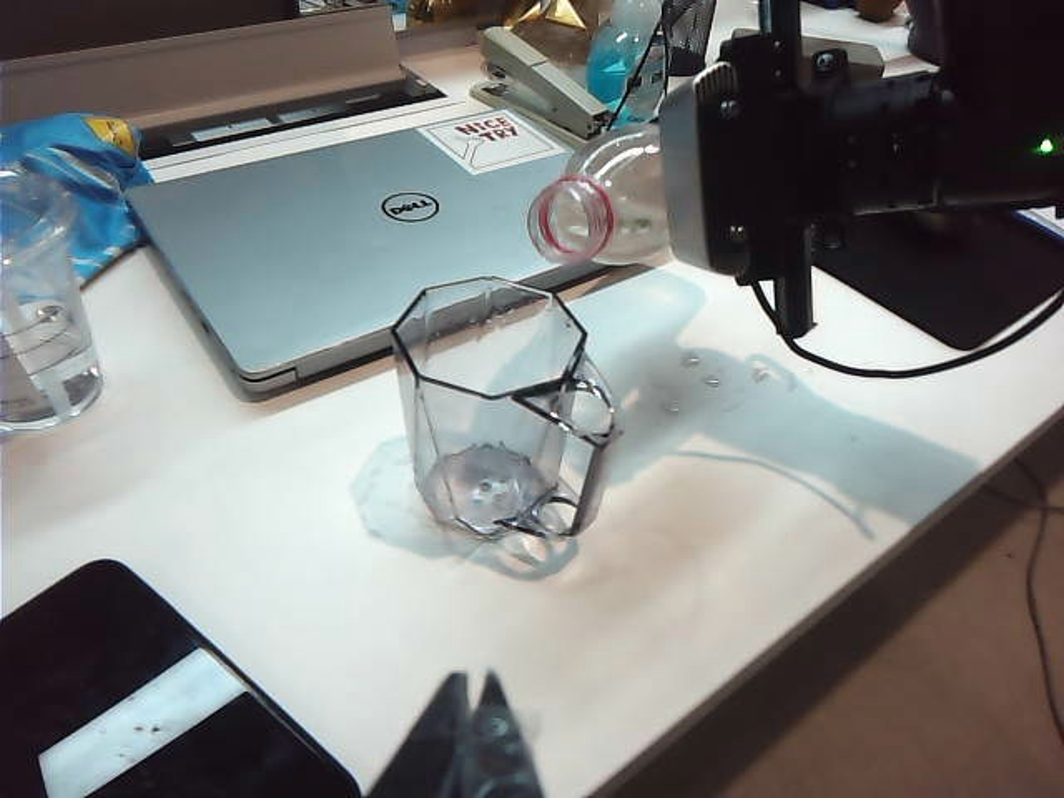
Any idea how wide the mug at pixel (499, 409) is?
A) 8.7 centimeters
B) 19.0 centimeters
A
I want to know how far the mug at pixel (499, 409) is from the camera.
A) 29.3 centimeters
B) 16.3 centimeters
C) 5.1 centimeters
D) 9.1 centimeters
A
